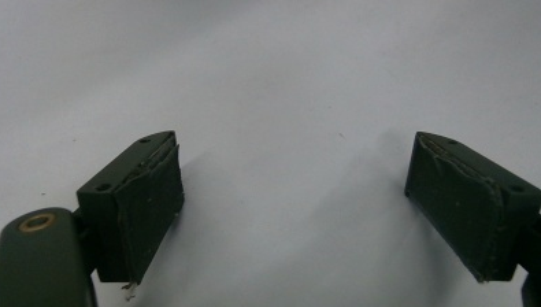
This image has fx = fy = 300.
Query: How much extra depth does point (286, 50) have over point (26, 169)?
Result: About 1.0 in
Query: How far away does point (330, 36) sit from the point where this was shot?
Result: About 5.3 in
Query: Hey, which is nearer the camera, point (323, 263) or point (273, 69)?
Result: Point (323, 263)
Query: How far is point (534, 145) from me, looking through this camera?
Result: About 4.4 in
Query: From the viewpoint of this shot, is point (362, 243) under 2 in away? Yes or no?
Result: No
